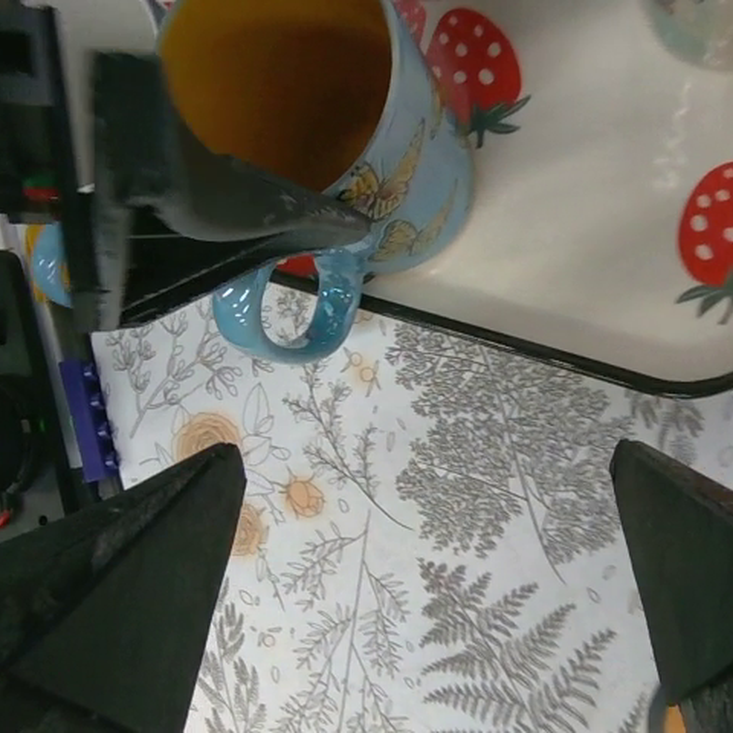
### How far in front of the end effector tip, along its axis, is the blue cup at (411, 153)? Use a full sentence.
For the fingertips to be even with the blue cup at (411, 153), the arm must advance 10.5 centimeters.

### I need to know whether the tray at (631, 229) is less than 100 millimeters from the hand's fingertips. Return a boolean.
false

